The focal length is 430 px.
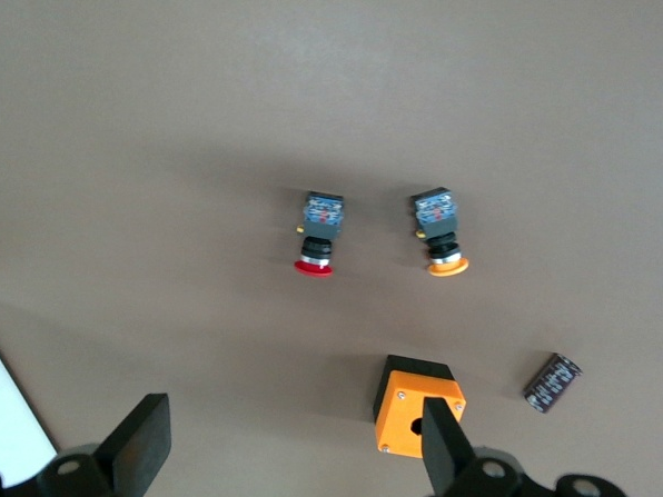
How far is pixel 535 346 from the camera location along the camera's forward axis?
47.0cm

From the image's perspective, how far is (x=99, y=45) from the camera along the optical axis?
1.234ft

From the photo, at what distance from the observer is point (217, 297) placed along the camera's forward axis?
1.480ft

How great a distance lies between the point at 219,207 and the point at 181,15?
0.171 metres

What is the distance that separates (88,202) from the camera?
16.50 inches

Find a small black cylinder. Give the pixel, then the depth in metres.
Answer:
(552,383), 0.460 metres

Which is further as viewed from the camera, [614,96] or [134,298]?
[134,298]

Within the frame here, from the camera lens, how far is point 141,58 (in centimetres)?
37.9

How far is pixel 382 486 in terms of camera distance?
1.742 ft

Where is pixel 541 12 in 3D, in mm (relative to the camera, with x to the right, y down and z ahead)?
(181, -203, 369)

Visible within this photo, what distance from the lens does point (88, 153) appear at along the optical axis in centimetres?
40.5

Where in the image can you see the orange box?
(418, 405)

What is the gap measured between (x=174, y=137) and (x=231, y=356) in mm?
237

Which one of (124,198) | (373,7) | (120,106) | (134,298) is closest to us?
(373,7)

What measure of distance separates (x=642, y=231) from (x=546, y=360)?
16.6 cm

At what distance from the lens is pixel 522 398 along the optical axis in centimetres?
49.2

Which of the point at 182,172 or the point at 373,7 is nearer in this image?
the point at 373,7

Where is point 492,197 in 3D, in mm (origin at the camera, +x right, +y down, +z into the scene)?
(156, -50, 419)

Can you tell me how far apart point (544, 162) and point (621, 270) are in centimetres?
14.7
